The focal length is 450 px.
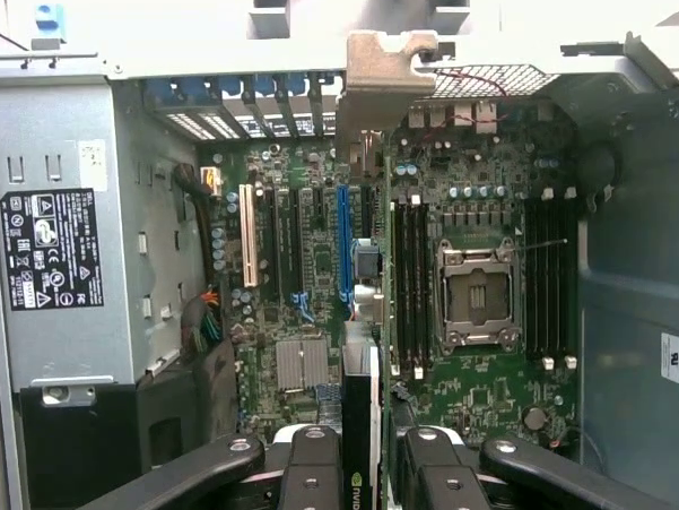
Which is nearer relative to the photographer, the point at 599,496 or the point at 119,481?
the point at 599,496

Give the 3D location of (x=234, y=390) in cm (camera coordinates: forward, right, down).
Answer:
(37.1, -8.8, 11.4)

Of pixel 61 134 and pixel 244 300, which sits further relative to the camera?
pixel 244 300

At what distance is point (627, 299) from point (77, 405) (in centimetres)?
37.4

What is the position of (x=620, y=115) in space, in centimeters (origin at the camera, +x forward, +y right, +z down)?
(30.4, 19.4, -9.6)

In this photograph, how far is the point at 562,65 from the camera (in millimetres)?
250

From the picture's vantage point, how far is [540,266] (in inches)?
15.38

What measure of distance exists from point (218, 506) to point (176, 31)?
406mm

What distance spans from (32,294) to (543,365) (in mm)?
380

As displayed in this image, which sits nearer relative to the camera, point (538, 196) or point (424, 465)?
point (424, 465)

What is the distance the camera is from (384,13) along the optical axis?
0.394 meters

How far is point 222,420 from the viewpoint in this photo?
332 mm

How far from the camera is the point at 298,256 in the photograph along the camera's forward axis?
0.382 metres

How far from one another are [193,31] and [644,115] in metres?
0.360

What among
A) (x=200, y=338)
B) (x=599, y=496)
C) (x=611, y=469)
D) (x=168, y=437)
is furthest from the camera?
(x=611, y=469)

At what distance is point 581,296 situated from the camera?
390 millimetres

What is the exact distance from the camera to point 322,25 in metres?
0.394

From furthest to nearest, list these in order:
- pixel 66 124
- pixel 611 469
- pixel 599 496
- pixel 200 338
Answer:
1. pixel 611 469
2. pixel 200 338
3. pixel 66 124
4. pixel 599 496

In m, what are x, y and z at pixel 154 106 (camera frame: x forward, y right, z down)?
(0.274, -0.114, -0.091)

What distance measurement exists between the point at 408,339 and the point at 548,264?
14.1 cm

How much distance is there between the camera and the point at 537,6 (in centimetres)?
40.1

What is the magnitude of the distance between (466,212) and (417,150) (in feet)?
0.222

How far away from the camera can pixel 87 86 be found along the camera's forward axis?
23.6 centimetres
